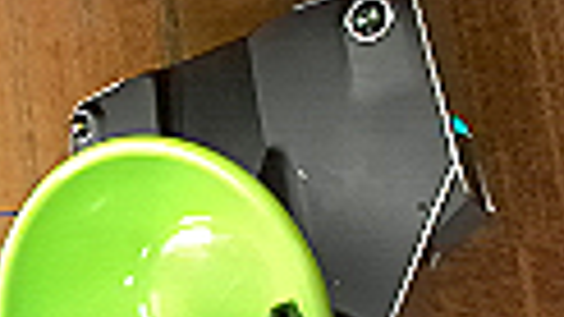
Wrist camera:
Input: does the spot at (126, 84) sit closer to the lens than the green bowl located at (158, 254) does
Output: No
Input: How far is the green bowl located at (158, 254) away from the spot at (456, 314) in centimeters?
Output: 73.8 centimetres
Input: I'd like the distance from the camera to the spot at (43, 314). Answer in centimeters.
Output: 14.2 centimetres
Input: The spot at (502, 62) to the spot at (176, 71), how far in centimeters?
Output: 54.2 centimetres
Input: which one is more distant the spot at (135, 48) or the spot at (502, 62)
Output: The spot at (135, 48)
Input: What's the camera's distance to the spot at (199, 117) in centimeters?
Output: 66.2 centimetres
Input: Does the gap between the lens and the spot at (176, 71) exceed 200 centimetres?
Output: No
